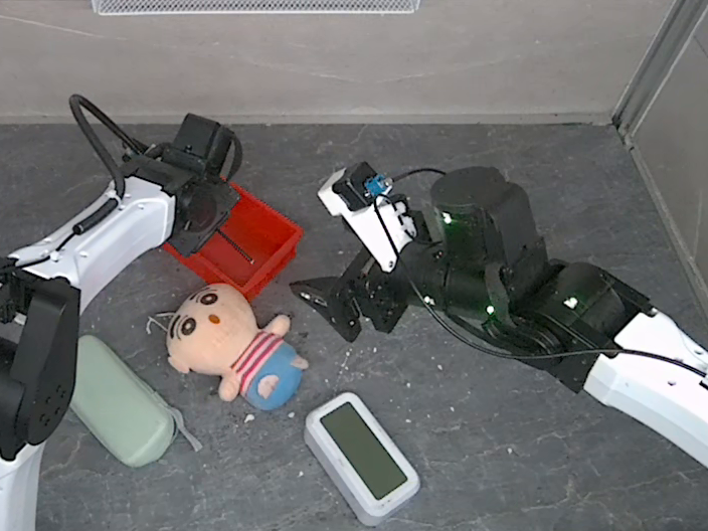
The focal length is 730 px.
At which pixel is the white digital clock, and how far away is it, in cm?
(376, 479), 81.7 cm
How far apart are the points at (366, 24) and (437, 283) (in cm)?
60.3
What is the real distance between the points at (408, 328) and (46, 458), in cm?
49.2
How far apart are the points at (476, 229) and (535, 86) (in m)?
0.770
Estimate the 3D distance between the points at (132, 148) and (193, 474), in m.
0.393
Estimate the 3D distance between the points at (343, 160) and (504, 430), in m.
0.474
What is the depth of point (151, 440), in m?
0.861
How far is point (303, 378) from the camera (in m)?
0.911
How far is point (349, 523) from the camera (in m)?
0.828
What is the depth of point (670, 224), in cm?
116.6
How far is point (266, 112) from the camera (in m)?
1.271
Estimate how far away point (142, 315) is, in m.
0.997
